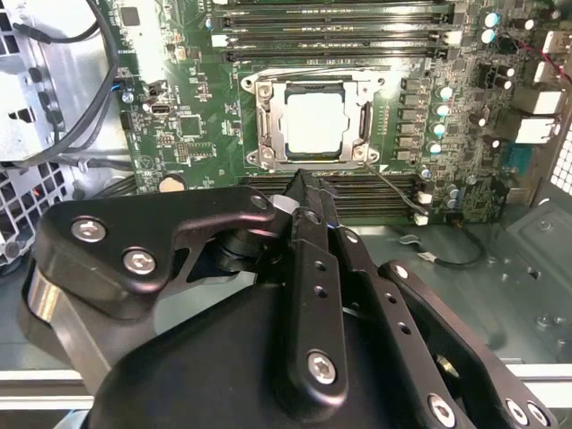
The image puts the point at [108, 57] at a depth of 232 millimetres.
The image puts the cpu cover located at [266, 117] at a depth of 257 millimetres.
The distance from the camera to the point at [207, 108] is 259 millimetres.
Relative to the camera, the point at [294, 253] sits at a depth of 96 millimetres.
